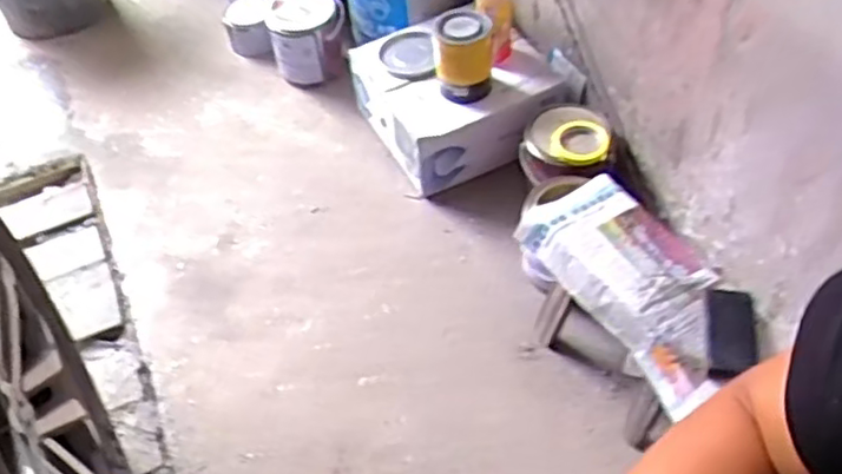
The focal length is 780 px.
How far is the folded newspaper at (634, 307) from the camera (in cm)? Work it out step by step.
Endpoints: (534, 206), (714, 393)
Physical size ≈ 38.3 cm
Size in pixels = √((714 - 534)² + (393 - 206)²) = 260 px
Distance = focal length × physical size / size in pixels = 780 × 38.3 / 260 = 114.9 cm
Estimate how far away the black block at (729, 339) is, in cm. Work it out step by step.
Endpoints: (725, 289), (728, 379)
Physical size ≈ 12.1 cm
Size in pixels = √((728 - 725)² + (379 - 289)²) = 90 px
Distance = focal length × physical size / size in pixels = 780 × 12.1 / 90 = 104.9 cm
